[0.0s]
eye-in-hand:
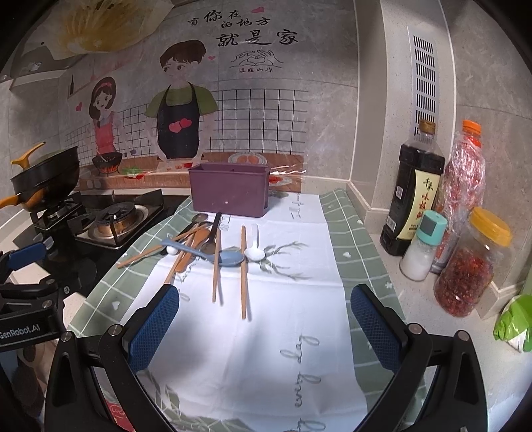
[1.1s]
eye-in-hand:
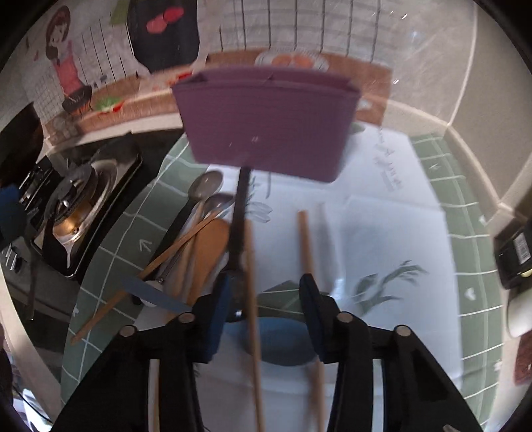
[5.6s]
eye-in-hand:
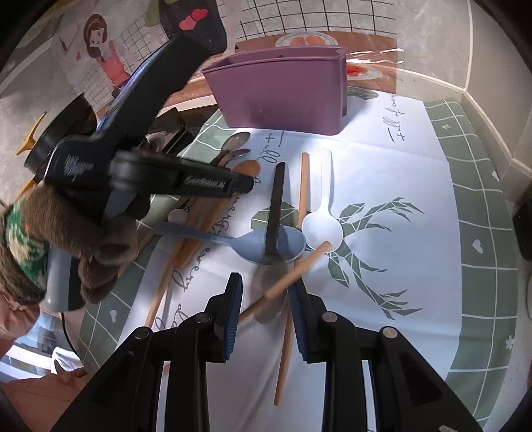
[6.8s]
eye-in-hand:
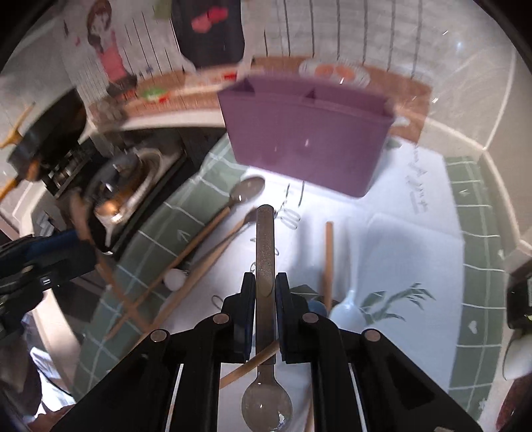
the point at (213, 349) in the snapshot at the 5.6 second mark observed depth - 63 mm.
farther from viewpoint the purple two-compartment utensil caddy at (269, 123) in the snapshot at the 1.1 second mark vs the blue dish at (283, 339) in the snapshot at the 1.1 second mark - The purple two-compartment utensil caddy.
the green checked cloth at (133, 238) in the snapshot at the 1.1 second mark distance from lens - 170 mm.
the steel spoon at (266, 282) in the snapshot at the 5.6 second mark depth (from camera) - 157 mm.
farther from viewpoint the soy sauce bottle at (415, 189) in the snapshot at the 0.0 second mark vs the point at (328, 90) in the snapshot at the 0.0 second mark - The point at (328, 90) in the snapshot at the 0.0 second mark.
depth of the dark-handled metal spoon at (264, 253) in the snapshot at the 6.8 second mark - 131 mm.
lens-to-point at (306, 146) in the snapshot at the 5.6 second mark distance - 231 mm.
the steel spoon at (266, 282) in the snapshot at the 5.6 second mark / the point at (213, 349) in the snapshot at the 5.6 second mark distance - 96 mm.
